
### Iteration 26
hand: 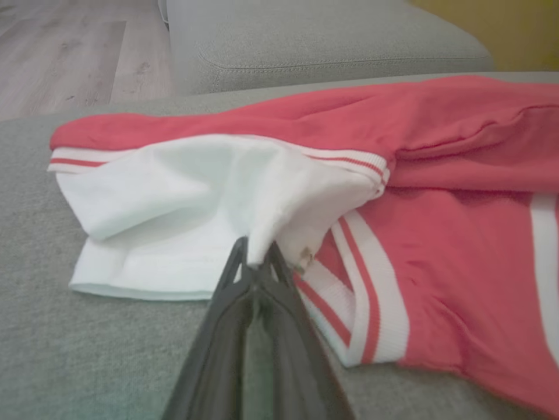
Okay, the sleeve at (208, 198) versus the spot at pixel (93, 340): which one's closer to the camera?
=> The spot at pixel (93, 340).

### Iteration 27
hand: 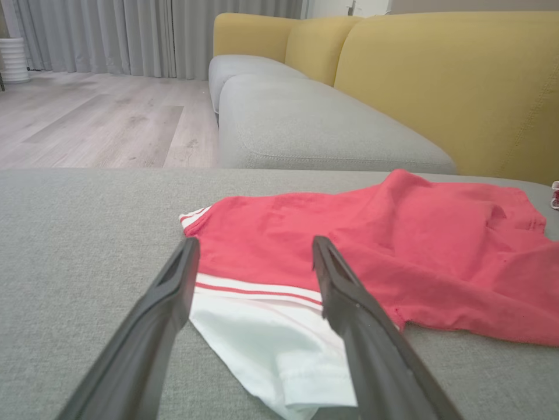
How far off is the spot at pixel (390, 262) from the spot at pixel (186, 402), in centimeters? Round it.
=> 17 centimetres.
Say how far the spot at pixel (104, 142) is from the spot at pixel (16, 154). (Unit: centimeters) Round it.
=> 39 centimetres.
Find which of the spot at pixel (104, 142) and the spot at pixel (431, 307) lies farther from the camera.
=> The spot at pixel (104, 142).

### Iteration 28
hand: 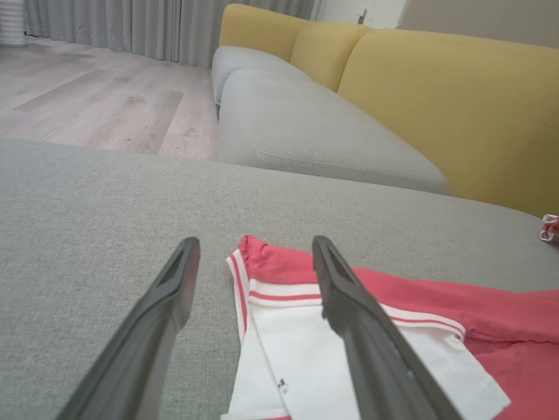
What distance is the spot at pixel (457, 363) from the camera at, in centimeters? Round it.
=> 18 centimetres.
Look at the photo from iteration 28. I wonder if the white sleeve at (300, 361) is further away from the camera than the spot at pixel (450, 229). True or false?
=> False.
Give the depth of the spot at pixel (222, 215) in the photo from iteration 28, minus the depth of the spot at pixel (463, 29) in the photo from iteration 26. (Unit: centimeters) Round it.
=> -30 centimetres.
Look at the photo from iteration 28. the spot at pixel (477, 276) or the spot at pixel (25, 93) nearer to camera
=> The spot at pixel (477, 276).
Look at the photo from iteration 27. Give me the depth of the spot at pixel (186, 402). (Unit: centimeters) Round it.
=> 15 centimetres.
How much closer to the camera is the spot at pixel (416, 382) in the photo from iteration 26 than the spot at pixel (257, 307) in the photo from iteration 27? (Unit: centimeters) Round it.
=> 10 centimetres.
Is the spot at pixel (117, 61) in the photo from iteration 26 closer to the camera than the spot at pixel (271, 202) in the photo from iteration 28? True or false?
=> False.
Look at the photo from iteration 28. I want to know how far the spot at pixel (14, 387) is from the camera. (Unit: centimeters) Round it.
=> 13 centimetres.
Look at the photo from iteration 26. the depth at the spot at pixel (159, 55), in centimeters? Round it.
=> 132 centimetres.
